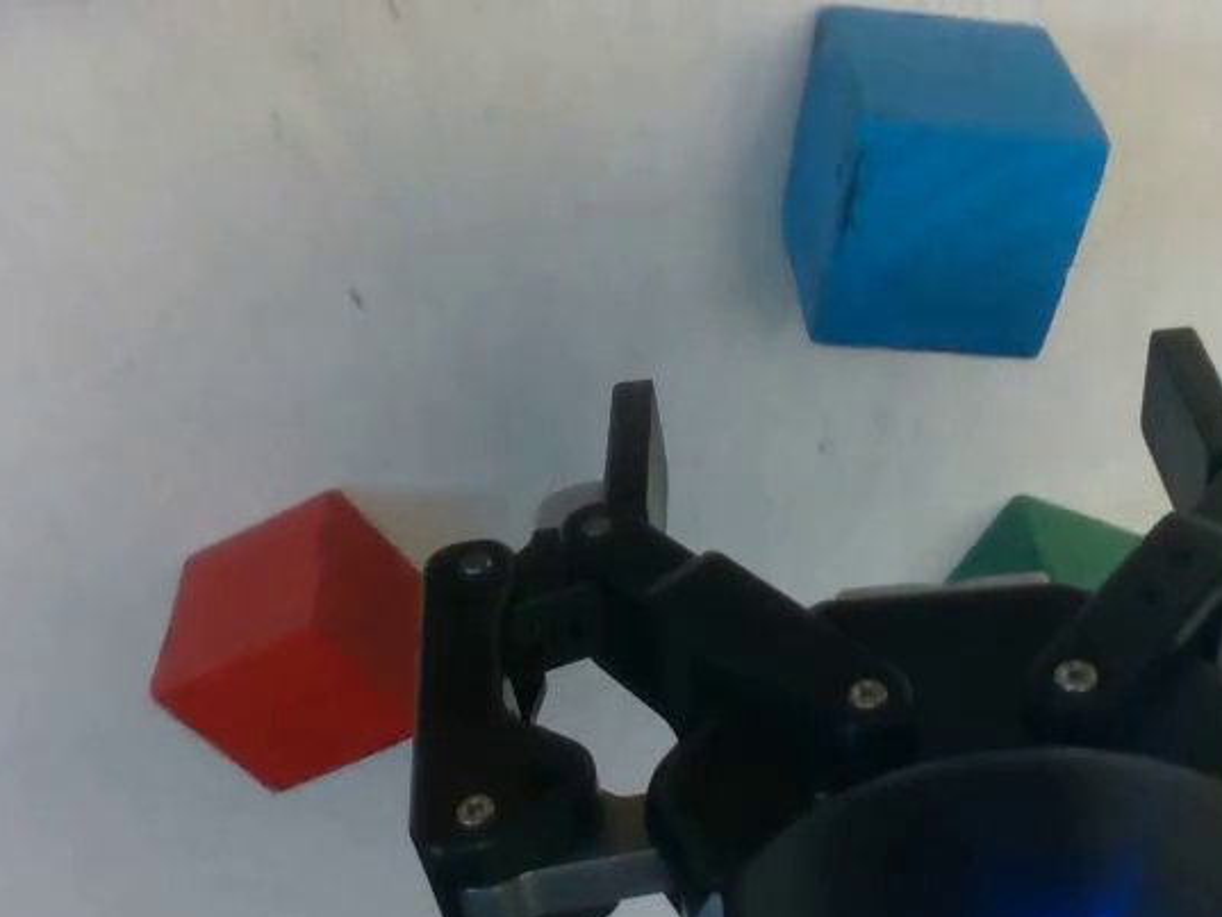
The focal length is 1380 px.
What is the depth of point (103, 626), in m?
0.391
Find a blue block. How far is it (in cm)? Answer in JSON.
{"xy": [945, 183], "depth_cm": 25.5}
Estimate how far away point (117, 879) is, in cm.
47.8
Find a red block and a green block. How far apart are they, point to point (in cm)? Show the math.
Red block: at (292, 638), depth ≈ 32.8 cm
Green block: at (1050, 547), depth ≈ 36.6 cm
Gap across the image ≈ 19.0 cm
Depth gap = 36.6 − 32.8 = 3.8 cm
Straight-line distance = √(gap across the image² + depth gap²) = √(19.0² + 3.8²) = 19.4 cm
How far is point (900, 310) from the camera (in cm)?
27.6
